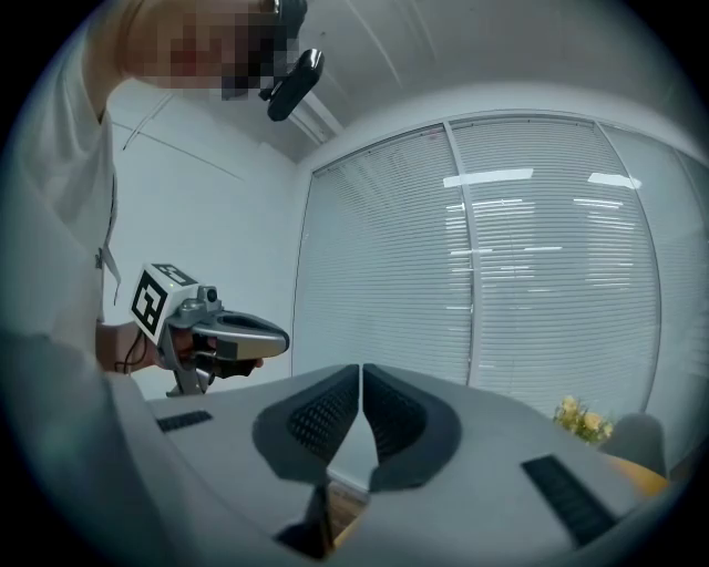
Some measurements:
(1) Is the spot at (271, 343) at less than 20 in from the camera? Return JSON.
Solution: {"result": true}
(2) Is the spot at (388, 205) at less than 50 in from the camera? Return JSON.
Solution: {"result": true}
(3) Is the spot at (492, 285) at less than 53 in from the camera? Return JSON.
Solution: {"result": true}
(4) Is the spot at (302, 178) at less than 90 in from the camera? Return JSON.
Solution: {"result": true}
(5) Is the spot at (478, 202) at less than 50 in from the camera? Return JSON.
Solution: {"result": true}
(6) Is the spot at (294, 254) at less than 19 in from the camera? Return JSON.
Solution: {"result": false}
